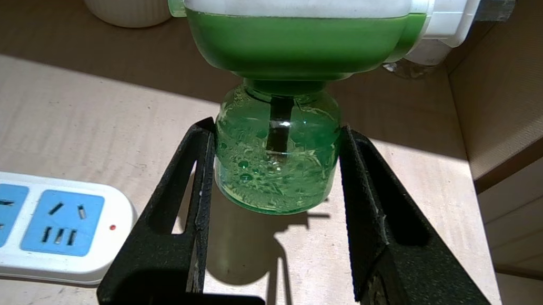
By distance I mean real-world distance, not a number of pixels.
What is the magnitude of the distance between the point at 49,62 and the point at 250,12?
254mm

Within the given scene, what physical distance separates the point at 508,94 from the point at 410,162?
89mm

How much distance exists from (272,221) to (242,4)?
0.173 metres

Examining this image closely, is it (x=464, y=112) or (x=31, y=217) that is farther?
(x=464, y=112)

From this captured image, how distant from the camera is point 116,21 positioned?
0.951 ft

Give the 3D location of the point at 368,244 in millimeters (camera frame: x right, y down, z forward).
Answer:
(25, 24, 92)

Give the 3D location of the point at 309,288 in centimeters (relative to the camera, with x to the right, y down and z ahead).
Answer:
(2.3, 8.5, 21.5)

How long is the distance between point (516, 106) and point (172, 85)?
0.872 ft

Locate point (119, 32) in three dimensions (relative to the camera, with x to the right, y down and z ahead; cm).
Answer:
(-13.8, -10.9, 29.6)

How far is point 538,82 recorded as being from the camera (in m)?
0.252

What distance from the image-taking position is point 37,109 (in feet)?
0.775

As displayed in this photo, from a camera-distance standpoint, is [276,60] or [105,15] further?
[105,15]

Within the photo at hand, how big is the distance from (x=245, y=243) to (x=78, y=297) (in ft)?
0.331

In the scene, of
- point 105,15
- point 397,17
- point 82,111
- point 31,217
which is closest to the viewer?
point 397,17

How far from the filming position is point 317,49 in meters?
0.089

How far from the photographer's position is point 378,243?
0.280 ft

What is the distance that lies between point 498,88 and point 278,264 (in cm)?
22.8

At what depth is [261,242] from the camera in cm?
22.4

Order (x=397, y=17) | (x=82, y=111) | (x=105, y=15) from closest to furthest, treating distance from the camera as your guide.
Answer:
(x=397, y=17)
(x=82, y=111)
(x=105, y=15)

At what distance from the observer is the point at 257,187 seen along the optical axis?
12.0 centimetres

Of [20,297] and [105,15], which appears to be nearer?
[20,297]

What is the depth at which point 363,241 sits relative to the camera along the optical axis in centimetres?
9.7

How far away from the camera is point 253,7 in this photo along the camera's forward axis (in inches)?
3.19
